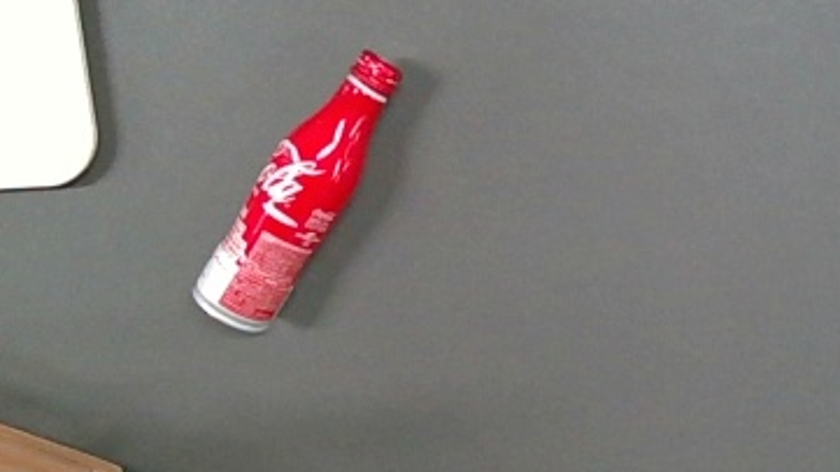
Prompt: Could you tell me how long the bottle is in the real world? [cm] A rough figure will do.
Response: 19 cm

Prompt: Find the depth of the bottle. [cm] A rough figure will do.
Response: 53 cm

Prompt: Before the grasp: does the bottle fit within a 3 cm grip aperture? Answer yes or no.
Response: No

